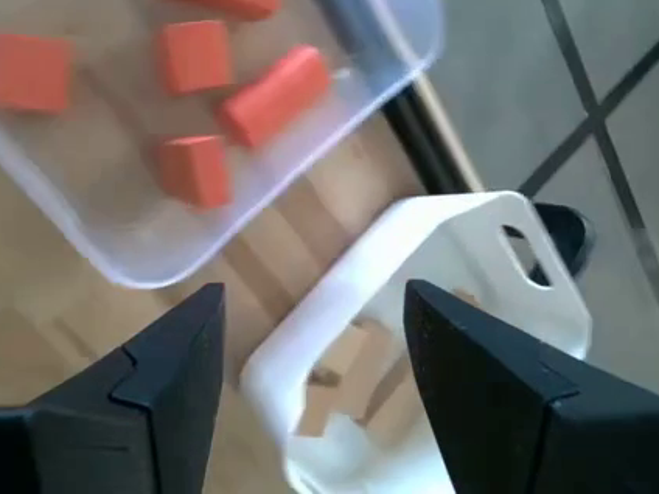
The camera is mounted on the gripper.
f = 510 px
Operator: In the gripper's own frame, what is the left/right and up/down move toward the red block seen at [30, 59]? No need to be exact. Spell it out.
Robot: left eleven centimetres / up four centimetres
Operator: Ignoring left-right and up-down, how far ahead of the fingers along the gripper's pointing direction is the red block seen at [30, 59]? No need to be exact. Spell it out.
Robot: thirteen centimetres
